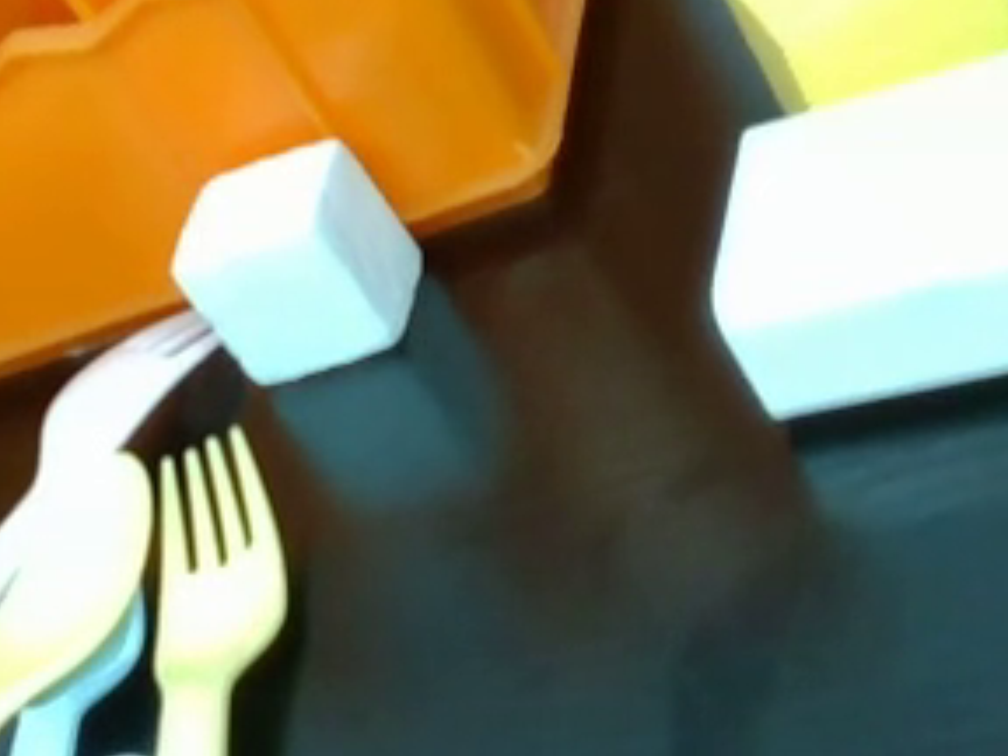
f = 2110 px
* **the white cube at pixel (x=295, y=260) width (real):** 4.2 centimetres
* **camera depth of the white cube at pixel (x=295, y=260):** 40.9 centimetres
* **spatial distance the white plug adapter at pixel (x=925, y=236) to the white cube at pixel (x=295, y=260):** 12.9 centimetres
